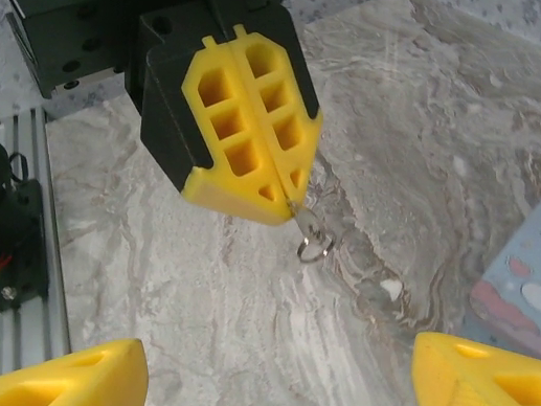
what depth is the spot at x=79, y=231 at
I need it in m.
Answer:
0.494 meters
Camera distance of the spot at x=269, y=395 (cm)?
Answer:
33.2 centimeters
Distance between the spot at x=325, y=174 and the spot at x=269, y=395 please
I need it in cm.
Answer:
25.3 centimeters
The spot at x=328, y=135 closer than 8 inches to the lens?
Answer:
Nope
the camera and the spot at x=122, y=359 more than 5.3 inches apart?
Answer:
Nope
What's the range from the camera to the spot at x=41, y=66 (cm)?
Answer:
12.3 centimeters
